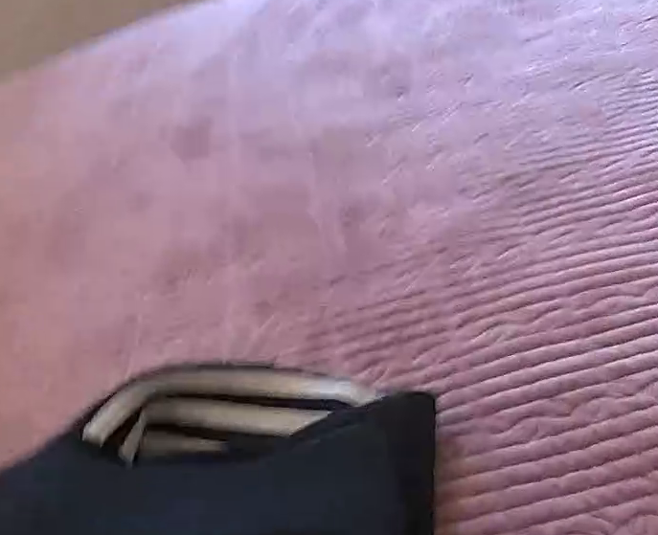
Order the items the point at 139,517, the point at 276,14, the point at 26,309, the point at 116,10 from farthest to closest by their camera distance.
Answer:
1. the point at 116,10
2. the point at 276,14
3. the point at 26,309
4. the point at 139,517

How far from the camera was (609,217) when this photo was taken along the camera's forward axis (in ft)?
1.41

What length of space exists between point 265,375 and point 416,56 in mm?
489

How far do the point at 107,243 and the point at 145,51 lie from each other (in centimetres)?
62.1

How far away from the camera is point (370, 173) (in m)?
0.55

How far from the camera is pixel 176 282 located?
0.50 metres

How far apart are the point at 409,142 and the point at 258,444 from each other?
13.15 inches

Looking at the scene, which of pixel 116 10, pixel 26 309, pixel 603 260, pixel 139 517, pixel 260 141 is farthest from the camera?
pixel 116 10

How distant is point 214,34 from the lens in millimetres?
1040

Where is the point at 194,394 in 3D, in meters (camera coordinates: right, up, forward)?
(-0.064, -0.061, 0.334)

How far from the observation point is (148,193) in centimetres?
63.6

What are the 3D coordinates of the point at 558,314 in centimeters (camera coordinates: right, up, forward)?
(12.4, -2.2, 37.1)

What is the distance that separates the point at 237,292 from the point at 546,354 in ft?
0.69

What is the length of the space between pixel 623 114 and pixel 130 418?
43.8cm

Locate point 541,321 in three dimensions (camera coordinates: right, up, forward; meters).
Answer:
(0.114, -0.025, 0.369)

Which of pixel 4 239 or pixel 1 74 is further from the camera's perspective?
pixel 1 74

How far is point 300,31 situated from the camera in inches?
35.93

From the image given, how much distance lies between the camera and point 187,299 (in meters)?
0.48

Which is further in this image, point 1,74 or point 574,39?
point 1,74

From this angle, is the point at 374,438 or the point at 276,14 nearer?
the point at 374,438

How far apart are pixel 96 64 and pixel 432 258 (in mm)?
896

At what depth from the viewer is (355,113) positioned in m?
0.65

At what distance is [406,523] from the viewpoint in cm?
25.1
